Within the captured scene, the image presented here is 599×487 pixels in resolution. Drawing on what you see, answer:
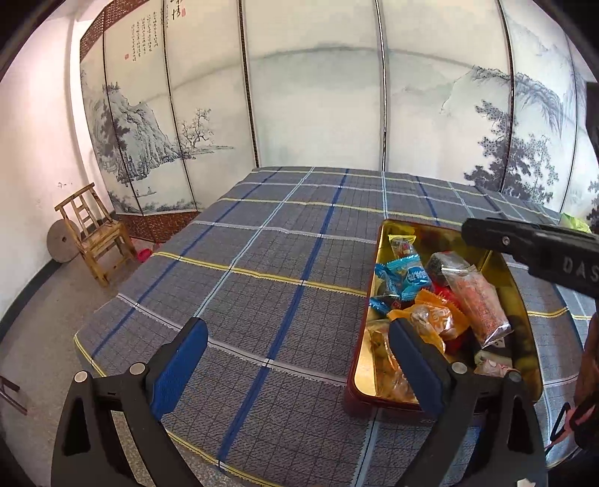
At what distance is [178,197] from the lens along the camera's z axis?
1196mm

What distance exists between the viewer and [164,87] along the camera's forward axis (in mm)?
788

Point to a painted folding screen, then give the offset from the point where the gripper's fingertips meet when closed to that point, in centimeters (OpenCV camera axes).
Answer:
[318, 112], offset (7.3, -53.4, 56.4)

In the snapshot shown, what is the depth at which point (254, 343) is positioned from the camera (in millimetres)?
212

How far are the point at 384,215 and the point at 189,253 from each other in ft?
1.14

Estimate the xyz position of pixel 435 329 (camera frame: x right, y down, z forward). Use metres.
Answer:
(0.120, 0.065, 0.169)

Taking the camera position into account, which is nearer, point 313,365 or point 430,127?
point 313,365

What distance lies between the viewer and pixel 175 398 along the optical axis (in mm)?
65

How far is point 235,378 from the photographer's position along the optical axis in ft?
0.59

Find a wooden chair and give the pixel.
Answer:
[93,239]

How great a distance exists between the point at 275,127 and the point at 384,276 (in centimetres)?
75.9

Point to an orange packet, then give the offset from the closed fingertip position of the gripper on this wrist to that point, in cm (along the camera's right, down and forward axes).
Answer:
(434,318), offset (12.2, 2.2, 4.4)

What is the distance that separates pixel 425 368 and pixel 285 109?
0.87m

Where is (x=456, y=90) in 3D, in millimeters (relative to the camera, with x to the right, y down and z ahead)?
(526, -546, 476)

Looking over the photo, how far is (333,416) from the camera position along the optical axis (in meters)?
0.15

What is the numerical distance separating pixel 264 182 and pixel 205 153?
0.59 m

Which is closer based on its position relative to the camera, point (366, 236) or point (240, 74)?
point (366, 236)

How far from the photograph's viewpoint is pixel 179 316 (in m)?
0.24

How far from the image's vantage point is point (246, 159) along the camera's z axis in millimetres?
898

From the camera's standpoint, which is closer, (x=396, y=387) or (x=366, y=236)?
(x=396, y=387)
